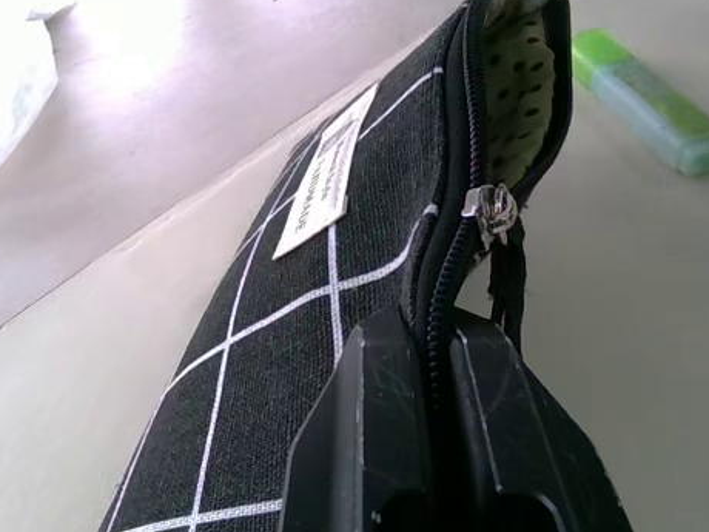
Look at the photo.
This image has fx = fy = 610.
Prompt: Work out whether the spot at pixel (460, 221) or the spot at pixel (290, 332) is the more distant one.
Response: Looking at the spot at pixel (460, 221) and the spot at pixel (290, 332), the one further back is the spot at pixel (290, 332).

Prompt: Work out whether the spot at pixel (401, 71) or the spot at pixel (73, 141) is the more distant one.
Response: Looking at the spot at pixel (401, 71) and the spot at pixel (73, 141), the one further back is the spot at pixel (73, 141).

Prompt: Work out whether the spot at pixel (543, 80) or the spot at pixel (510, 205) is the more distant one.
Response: Looking at the spot at pixel (543, 80) and the spot at pixel (510, 205), the one further back is the spot at pixel (543, 80).

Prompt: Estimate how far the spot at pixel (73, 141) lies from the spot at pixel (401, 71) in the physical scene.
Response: The vector from the spot at pixel (401, 71) to the spot at pixel (73, 141) has a length of 19.5 centimetres.

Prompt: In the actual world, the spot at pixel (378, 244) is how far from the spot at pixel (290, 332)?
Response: The actual distance between the spot at pixel (378, 244) and the spot at pixel (290, 332) is close to 2.7 centimetres.

